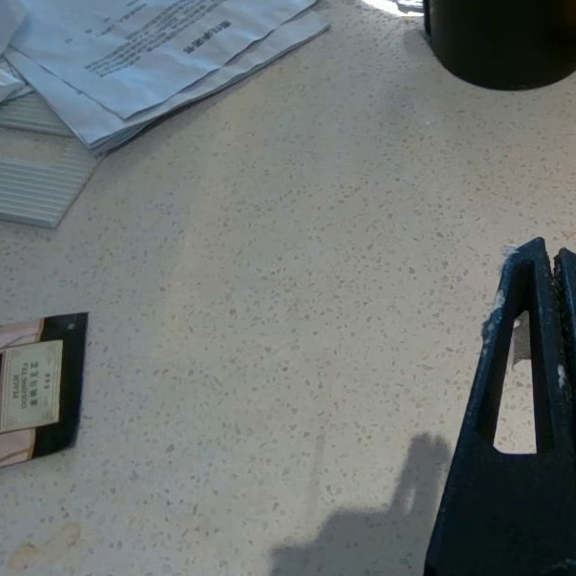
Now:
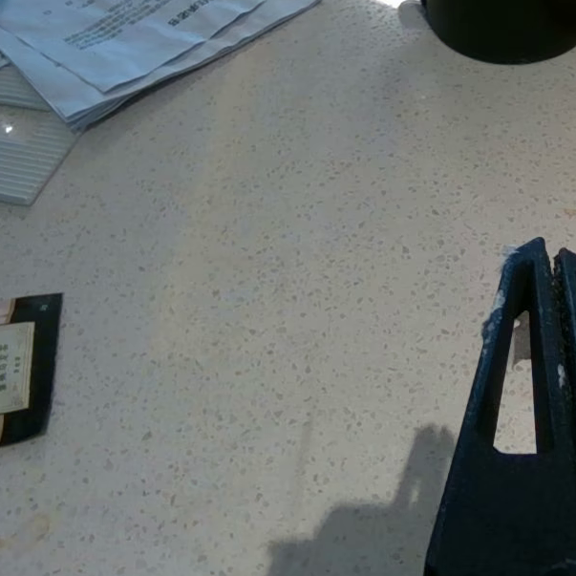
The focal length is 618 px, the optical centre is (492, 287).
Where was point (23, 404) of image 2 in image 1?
[53, 418]
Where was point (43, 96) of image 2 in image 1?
[66, 123]
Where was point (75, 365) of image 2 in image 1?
[101, 381]
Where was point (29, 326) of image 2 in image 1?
[57, 344]
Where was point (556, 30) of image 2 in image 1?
[554, 57]
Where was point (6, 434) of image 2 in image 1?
[38, 446]
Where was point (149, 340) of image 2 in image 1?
[170, 357]
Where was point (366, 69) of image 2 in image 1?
[373, 95]
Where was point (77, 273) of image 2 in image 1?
[101, 293]
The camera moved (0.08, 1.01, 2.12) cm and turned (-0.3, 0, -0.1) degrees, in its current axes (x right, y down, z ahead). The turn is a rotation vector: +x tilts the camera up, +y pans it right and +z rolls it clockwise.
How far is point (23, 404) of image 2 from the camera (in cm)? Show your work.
Match in image 1: (53, 418)
Lens distortion: small
Corrected for the turn = (53, 418) rotated by (0.3, 0, 0.1) degrees = (53, 414)
Shift in x = 53 - 23 = 30 px
Pixels from centre = 53 - 492 = -439 px
Depth = (focal length * move right - pixels from centre * move ahead) / shift = (618 * 0.08 - (-439) * 2.12) / 30 = (49.44 - (-930.68)) / 30 = 980.12 / 30 = 32.7 cm
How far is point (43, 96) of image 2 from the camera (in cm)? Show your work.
Match in image 1: (66, 123)
Lens distortion: small
Corrected for the turn = (66, 123) rotated by (0.3, 0, 0.1) degrees = (66, 119)
Shift in x = 66 - 43 = 23 px
Pixels from centre = 66 - 492 = -426 px
Depth = (focal length * move right - pixels from centre * move ahead) / shift = (618 * 0.08 - (-426) * 2.12) / 23 = (49.44 - (-903.12)) / 23 = 952.56 / 23 = 41.4 cm
